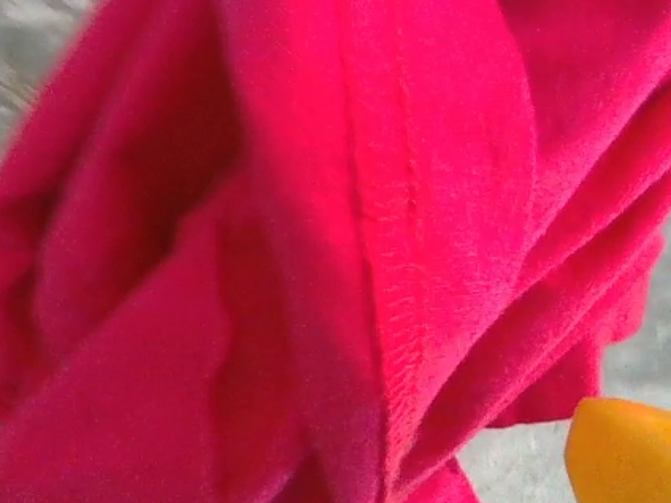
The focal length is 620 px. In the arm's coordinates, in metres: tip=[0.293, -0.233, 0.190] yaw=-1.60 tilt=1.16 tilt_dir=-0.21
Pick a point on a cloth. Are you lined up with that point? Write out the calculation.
Cloth: pixel (318, 222)
Where the gripper would land if it went straight down: (221, 462)
Error right in the picture ≈ -0.002 m
Error up in the picture ≈ 0.020 m
Picture right, in the arm's axes = (cos(yaw), sin(yaw)) = (cos(-1.60), sin(-1.60)) = (-0.029, -1.000)
Picture up, in the arm's axes = (-sin(yaw), cos(yaw)) = (1.000, -0.029)
Move = error right × picture right + error up × picture up = -0.002 × (-0.029, -1.000) + 0.020 × (1.000, -0.029) = (0.020, 0.001) m
New position = tip + move = (0.293, -0.233) + (0.020, 0.001) = (0.313, -0.232) m
Distance to move = √(0.020² + 0.001²) = 0.02002 m
Lined up (within 0.02 m)? 0.02002 ≥ 0.02, so no
